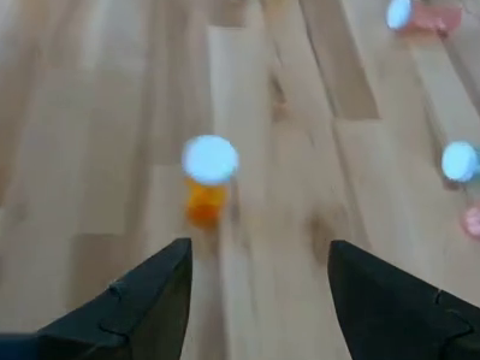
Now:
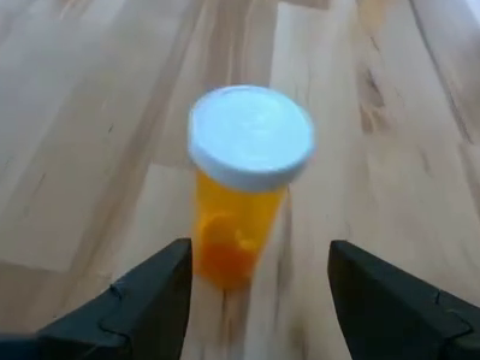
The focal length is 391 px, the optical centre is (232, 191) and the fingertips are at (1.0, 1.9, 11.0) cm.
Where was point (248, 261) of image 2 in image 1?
[216, 209]
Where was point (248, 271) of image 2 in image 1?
[216, 214]
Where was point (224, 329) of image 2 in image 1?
[209, 248]
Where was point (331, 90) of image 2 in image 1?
[251, 97]
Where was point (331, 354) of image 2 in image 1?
[265, 252]
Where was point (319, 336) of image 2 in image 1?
[256, 242]
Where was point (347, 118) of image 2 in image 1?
[262, 114]
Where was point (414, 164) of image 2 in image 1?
[303, 139]
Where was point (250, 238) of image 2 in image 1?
[216, 201]
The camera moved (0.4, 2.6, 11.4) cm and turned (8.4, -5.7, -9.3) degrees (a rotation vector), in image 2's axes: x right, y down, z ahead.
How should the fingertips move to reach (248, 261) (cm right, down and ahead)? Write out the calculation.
Same point in image 1: (216, 209)
Lens distortion: small, but the shift is too small to rely on once the turn is undone
Depth ~ 11.7 cm
Right of the camera = (x - centre x) * depth / focal length = (248 - 232) * 11.7 / 391 = 0.5 cm
Down from the camera = (y - centre y) * depth / focal length = (261 - 191) * 11.7 / 391 = 2.1 cm
Offset = (right, down, depth) - fingertips = (0.5, 2.1, 11.7) - (1.0, 1.9, 11.0) = (-0.5, 0.2, 0.7) cm
If I closed now, would that point be between the fingertips? maybe
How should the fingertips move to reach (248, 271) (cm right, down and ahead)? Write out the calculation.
Same point in image 1: (216, 214)
Lens distortion: small
Without the rotation = (216, 214) rotated by (-8.4, 5.7, 9.3) degrees = (247, 272)
Disparity in x = 247 - 248 = -1 px, too small to triangulate
Depth ~ 12.3 cm
Right of the camera = (x - centre x) * depth / focal length = (248 - 232) * 12.3 / 391 = 0.5 cm
Down from the camera = (y - centre y) * depth / focal length = (271 - 191) * 12.3 / 391 = 2.5 cm
Offset = (right, down, depth) - fingertips = (0.5, 2.5, 12.3) - (1.0, 1.9, 11.0) = (-0.5, 0.6, 1.3) cm
If I closed now, would that point be between the fingertips? maybe
